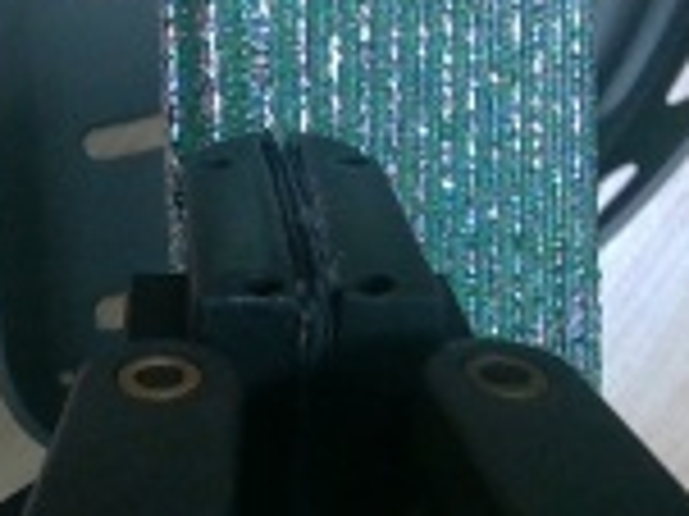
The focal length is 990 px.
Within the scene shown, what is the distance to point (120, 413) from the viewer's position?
0.068 meters

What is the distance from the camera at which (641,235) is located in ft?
0.913

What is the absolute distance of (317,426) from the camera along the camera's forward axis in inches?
3.29

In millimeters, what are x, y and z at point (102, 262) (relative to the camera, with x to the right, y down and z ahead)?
(-58, 1, 230)

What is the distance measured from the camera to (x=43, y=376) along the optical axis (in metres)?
0.223

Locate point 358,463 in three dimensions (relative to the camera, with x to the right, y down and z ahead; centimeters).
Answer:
(0.1, 1.7, 8.5)

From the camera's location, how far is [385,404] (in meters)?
0.084

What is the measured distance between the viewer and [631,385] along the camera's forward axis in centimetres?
27.6

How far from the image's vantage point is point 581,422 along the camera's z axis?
7.3cm

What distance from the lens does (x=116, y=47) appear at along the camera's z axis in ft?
0.760

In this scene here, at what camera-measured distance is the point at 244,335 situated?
0.265 ft
